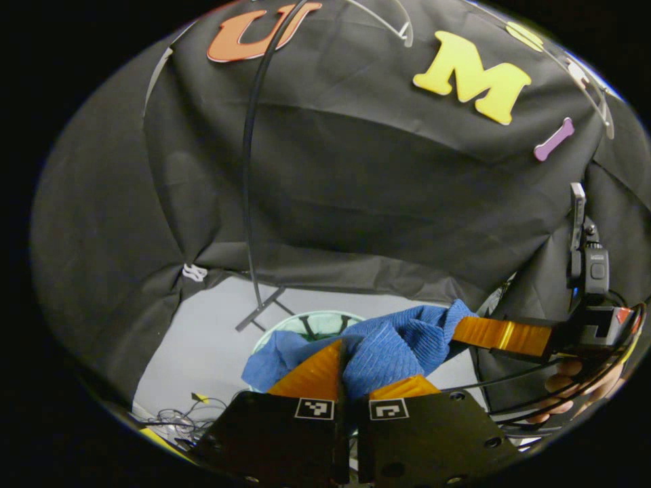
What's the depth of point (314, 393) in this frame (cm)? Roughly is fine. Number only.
8
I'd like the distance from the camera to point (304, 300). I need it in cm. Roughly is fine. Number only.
107
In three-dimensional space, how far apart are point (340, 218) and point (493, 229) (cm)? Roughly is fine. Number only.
61
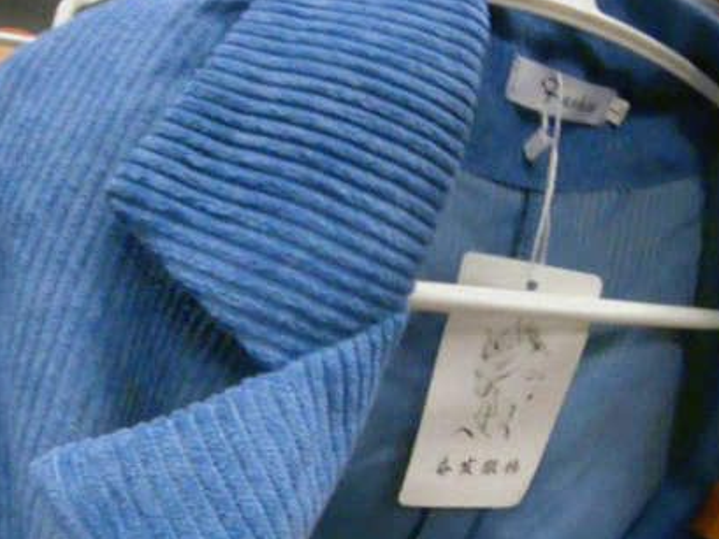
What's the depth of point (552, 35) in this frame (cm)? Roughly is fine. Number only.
14
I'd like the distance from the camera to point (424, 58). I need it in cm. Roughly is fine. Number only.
9
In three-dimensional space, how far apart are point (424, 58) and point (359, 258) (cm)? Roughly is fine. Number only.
4
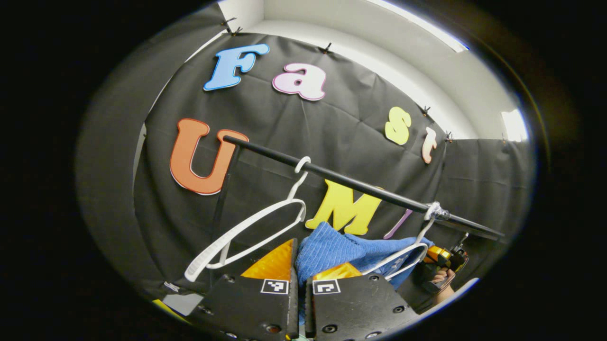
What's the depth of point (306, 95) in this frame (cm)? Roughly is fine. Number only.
50
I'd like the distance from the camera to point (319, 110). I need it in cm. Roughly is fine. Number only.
52
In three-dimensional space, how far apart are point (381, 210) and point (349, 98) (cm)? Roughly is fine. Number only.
59
